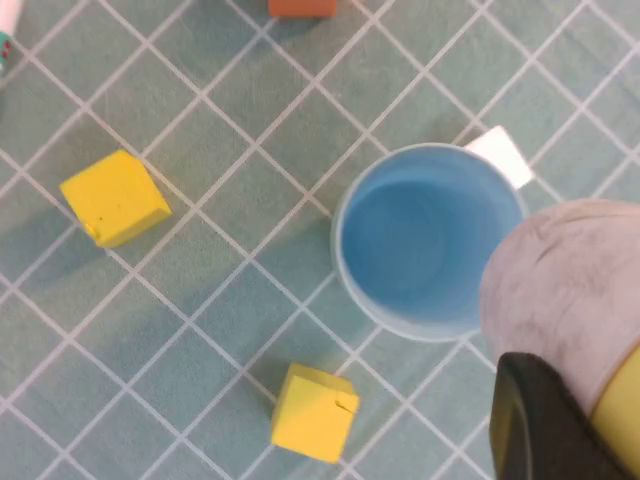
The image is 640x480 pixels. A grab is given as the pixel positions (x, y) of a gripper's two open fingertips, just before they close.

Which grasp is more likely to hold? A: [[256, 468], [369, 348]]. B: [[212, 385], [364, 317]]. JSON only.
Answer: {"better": "A", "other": "slips"}

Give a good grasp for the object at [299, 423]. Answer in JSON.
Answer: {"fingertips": [[260, 388], [363, 422]]}

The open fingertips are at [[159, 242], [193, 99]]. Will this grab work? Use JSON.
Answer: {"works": false, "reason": "slips"}

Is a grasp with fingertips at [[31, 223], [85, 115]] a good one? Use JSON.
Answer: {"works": false, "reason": "slips"}

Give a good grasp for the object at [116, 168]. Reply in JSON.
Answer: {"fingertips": [[74, 231], [177, 172]]}

